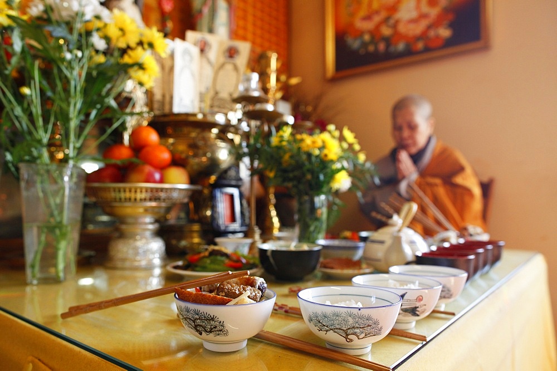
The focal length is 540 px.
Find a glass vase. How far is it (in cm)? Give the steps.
Location: (51, 220)
Edges: (49, 282), (52, 164)
Size in the image = √((52 - 49)² + (282 - 164)²) = 118 px
True size ≈ 21.4 cm
Depth = focal length · true size / size in the image = 540 · 21.4 / 118 = 97.9 cm
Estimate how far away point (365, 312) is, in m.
0.617
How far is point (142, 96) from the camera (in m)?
1.387
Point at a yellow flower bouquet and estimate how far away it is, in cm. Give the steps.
Location: (313, 171)
Edges: (267, 136), (341, 192)
Size in the image = √((341 - 267)² + (192 - 136)²) = 93 px
True size ≈ 20.2 cm
Depth = focal length · true size / size in the image = 540 · 20.2 / 93 = 117.3 cm
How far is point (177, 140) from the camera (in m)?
1.280
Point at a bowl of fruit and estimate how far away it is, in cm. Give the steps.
Location: (138, 197)
Edges: (133, 267), (143, 126)
Size in the image = √((143 - 133)² + (267 - 126)²) = 141 px
True size ≈ 29.5 cm
Depth = focal length · true size / size in the image = 540 · 29.5 / 141 = 113.0 cm
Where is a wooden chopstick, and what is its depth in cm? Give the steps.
Location: (150, 294)
Edges: (60, 314), (249, 271)
Size in the image = √((249 - 60)² + (314 - 271)²) = 194 px
True size ≈ 25.0 cm
Depth = focal length · true size / size in the image = 540 · 25.0 / 194 = 69.6 cm
